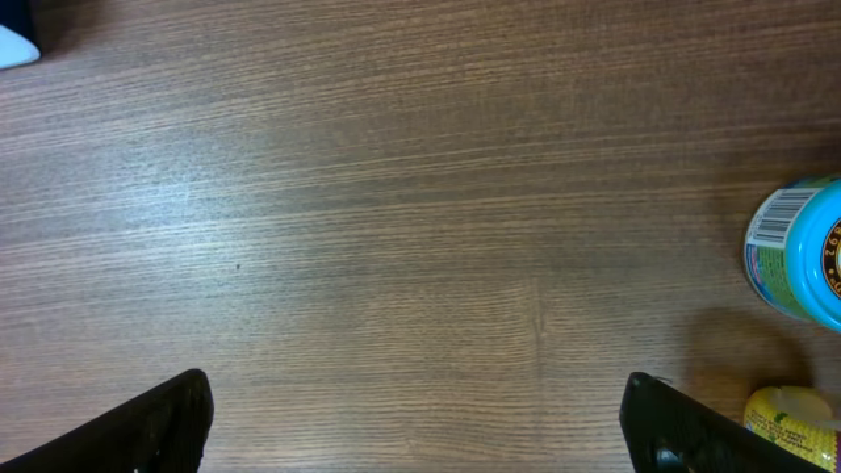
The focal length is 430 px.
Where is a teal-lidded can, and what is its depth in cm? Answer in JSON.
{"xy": [793, 262], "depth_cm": 18.3}
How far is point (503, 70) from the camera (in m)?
0.22
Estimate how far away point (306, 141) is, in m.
0.24
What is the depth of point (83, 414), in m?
0.27
